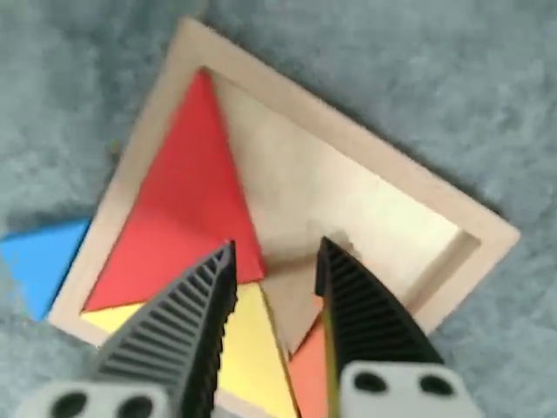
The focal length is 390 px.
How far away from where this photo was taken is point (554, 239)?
131 mm

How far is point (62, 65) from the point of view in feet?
0.374

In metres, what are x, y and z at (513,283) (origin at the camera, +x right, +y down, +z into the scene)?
(0.085, 0.028, 0.138)

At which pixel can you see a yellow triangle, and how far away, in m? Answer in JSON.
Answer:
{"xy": [248, 340], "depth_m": 0.142}

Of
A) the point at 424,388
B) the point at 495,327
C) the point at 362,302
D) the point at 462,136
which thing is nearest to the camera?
the point at 424,388

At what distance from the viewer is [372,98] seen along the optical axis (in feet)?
0.378

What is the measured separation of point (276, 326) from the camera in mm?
142

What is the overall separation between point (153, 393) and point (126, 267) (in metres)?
0.072

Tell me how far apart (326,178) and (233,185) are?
29 mm

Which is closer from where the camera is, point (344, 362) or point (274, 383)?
point (344, 362)

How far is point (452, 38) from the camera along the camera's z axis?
0.108m

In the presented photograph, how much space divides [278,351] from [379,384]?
0.075 metres

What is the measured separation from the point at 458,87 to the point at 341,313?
7.2 centimetres

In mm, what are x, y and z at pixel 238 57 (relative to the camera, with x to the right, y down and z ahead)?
(-8, -40, 108)

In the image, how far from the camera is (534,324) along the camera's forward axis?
145 mm

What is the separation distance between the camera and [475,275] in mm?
128

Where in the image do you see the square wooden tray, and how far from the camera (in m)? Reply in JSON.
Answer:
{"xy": [375, 148], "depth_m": 0.117}

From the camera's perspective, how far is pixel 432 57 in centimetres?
11.0

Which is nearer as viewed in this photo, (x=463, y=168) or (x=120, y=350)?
(x=120, y=350)

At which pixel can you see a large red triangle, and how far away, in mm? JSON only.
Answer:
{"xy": [187, 210], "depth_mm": 124}
